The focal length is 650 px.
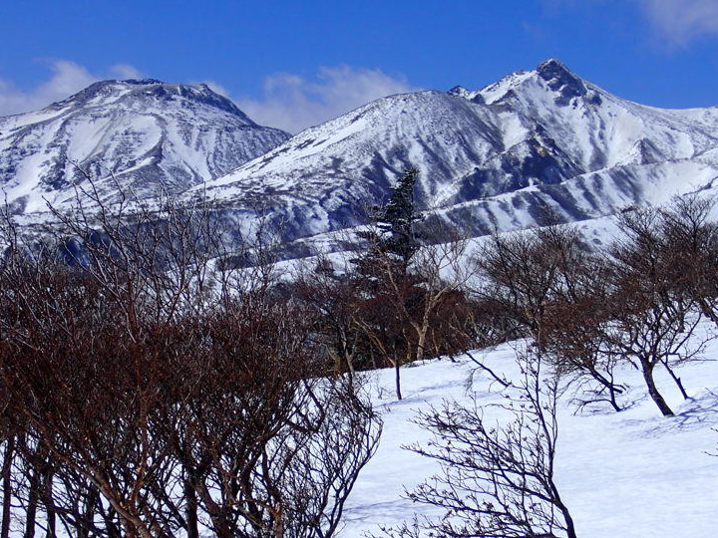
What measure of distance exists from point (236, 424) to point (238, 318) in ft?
3.90

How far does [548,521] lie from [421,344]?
25.6m

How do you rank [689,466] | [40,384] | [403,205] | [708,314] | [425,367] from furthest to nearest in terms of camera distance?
[403,205] > [425,367] > [708,314] > [689,466] > [40,384]

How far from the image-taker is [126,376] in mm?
5950

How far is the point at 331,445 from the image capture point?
8.18 meters

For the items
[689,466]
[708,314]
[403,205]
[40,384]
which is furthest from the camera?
[403,205]

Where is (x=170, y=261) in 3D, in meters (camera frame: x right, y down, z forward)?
(-1.82, -0.07, 6.20)

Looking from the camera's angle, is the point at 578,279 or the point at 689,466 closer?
the point at 689,466

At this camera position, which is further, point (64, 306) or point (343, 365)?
point (343, 365)

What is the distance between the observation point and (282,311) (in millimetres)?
8678

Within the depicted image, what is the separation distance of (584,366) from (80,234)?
1560 cm

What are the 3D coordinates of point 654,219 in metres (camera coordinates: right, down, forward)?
(20.66, -3.47, 46.52)

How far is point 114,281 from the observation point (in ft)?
17.5

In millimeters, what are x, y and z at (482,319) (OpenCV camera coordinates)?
(8384, 3438, 45112)

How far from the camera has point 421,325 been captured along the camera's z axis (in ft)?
122

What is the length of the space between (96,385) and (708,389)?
1777 cm

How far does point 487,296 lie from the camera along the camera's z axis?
146 ft

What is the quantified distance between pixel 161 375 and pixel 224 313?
169 cm

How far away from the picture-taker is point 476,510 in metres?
8.31

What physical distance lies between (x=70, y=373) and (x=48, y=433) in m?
0.73

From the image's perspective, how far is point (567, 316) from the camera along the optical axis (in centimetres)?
1818

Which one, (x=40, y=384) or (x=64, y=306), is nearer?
(x=40, y=384)

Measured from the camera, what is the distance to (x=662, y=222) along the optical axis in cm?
4161
